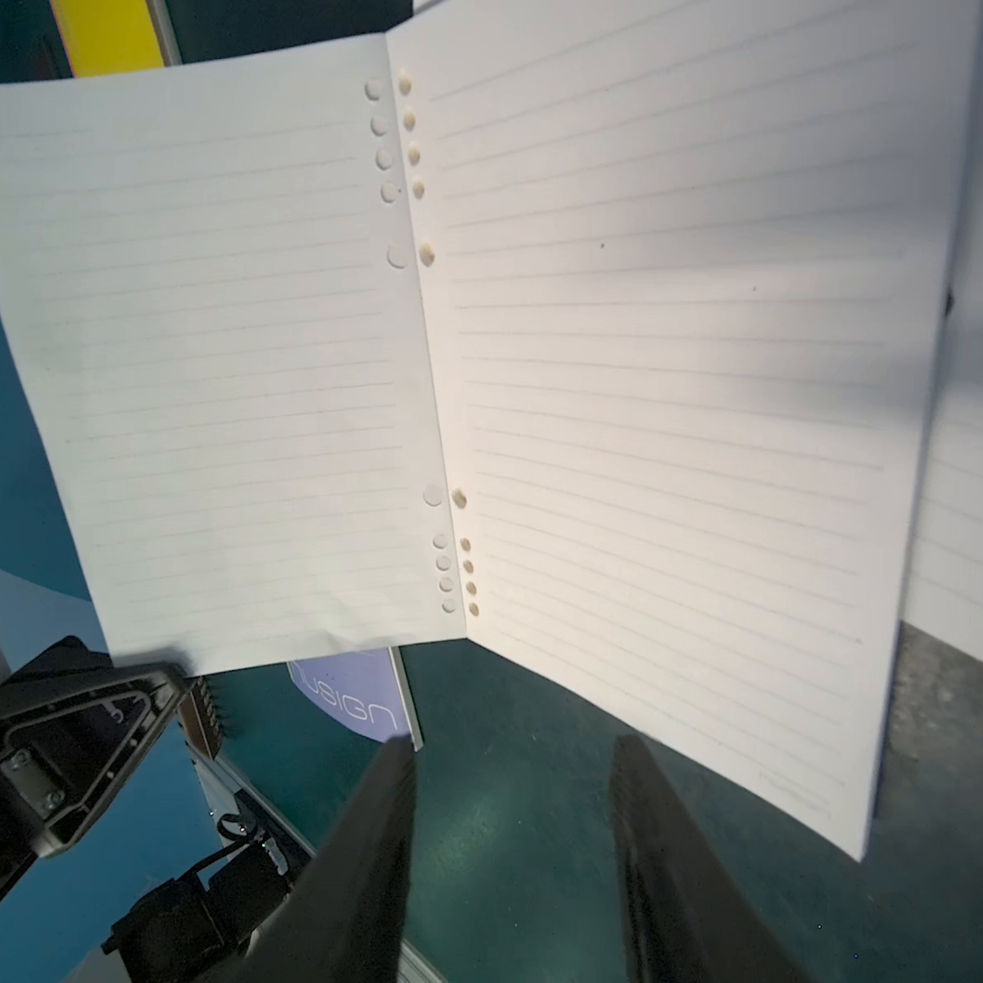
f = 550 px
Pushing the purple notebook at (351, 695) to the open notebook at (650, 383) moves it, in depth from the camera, closer
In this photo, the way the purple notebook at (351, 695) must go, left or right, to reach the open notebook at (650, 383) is right.
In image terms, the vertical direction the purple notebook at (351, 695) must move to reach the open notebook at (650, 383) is up.
